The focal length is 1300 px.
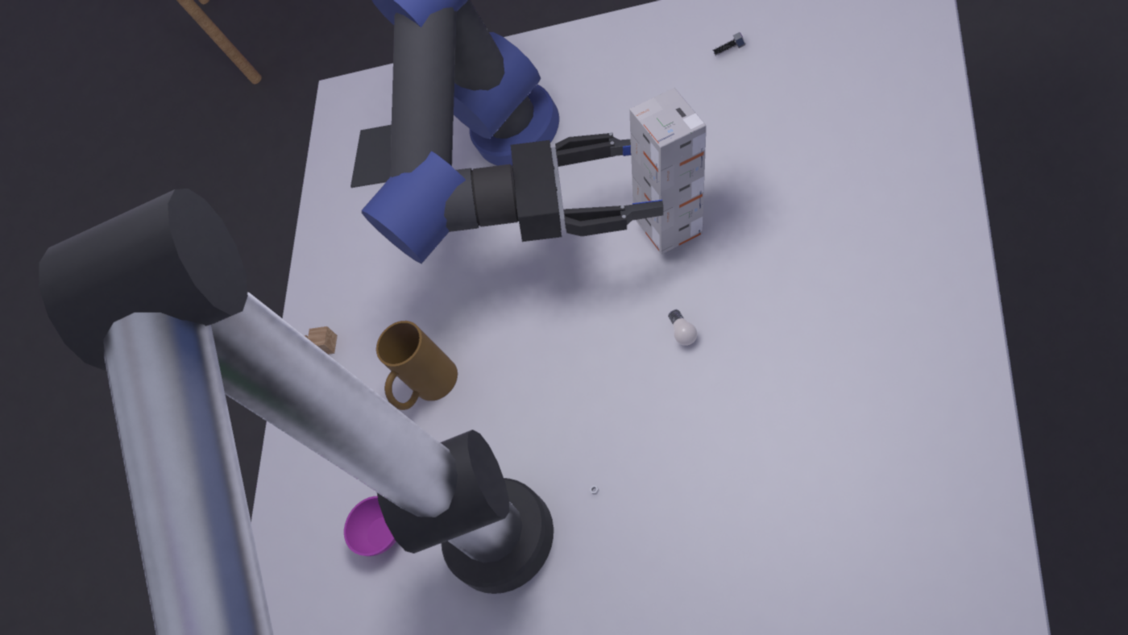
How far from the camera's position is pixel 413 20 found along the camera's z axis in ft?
5.287

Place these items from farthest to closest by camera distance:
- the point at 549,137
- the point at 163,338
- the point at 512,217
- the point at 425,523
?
the point at 549,137 → the point at 512,217 → the point at 425,523 → the point at 163,338

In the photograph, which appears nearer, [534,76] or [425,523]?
[425,523]

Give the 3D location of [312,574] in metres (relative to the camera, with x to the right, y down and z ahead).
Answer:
(-0.329, 0.336, 1.701)

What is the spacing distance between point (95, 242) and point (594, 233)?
29.24 inches

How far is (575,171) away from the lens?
6.091 feet

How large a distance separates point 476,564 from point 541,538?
86 millimetres

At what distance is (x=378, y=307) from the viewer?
1.872 m

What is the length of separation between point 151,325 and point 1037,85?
6.173ft

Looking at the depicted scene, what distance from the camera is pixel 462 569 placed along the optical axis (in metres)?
1.585

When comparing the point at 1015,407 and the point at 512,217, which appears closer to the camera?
the point at 1015,407

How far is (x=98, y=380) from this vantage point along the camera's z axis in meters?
2.896

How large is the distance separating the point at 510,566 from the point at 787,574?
330 mm

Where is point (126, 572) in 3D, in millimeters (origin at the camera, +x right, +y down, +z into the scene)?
(-880, 513, 2619)

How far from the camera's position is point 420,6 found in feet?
5.267

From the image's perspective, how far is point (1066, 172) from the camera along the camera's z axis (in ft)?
7.474

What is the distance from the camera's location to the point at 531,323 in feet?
5.778
